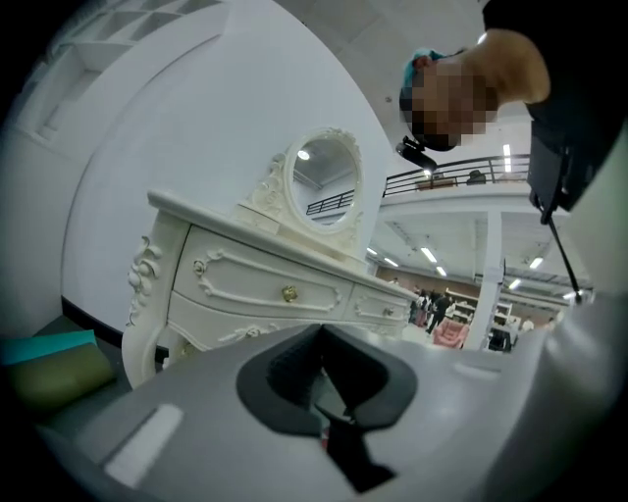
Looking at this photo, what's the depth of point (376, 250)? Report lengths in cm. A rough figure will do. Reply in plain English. The z-distance from the camera to point (376, 250) is 548 cm.
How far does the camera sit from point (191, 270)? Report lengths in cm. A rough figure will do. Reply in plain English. The range from the camera to point (191, 270) is 19 cm.
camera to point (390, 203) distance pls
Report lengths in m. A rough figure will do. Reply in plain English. The estimated depth of point (390, 203) from the camera is 3.08 m.
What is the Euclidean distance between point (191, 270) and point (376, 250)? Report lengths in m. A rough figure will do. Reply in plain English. The 3D distance between point (191, 270) and point (376, 250) comes to 5.84 m.
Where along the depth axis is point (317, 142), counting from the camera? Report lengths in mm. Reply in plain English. From the lens, point (317, 142) is about 746 mm away.
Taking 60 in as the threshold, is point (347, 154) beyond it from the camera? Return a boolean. False
